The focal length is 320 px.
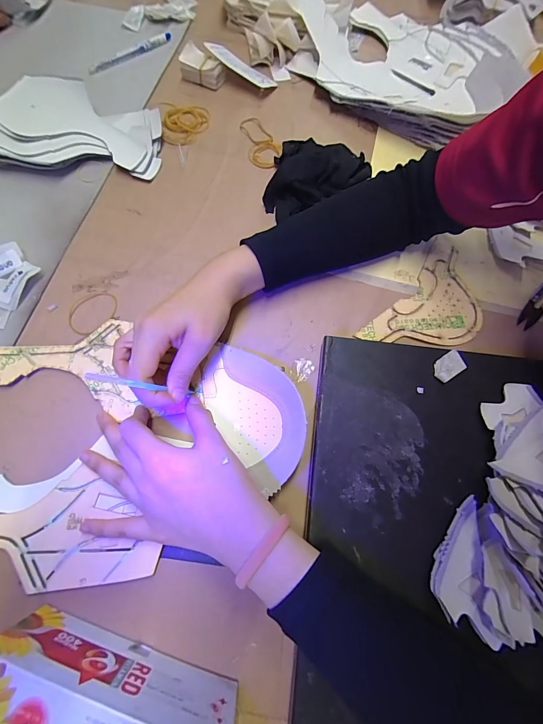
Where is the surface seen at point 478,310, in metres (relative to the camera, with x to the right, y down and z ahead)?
(0.219, -0.055, 0.345)

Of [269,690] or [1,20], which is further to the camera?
[1,20]

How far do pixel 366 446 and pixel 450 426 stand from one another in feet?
0.252

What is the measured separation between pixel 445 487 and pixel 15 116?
2.031 ft

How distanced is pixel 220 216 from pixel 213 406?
22.6cm

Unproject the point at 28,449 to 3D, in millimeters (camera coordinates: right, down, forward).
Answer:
(-216, 78, 280)

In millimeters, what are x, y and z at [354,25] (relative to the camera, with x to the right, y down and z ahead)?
(124, -505, 493)

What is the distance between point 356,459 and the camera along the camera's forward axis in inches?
10.63

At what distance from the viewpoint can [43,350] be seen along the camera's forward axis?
0.309 metres

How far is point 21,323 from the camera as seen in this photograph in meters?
0.318

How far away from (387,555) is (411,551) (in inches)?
0.76

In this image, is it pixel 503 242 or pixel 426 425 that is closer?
pixel 426 425

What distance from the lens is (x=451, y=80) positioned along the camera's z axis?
0.434 metres

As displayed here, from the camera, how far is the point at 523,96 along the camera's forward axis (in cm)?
22.9

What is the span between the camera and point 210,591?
9.74 inches

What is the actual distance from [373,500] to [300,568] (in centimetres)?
9.0

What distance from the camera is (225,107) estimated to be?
440 mm

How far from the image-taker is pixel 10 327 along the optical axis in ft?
1.038

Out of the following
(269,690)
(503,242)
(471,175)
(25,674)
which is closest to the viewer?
(25,674)

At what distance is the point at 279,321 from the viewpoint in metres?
0.333

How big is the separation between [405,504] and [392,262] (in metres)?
0.254

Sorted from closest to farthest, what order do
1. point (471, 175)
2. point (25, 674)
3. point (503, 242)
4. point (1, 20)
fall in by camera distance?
point (25, 674)
point (471, 175)
point (503, 242)
point (1, 20)

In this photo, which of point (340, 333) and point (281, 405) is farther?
point (340, 333)
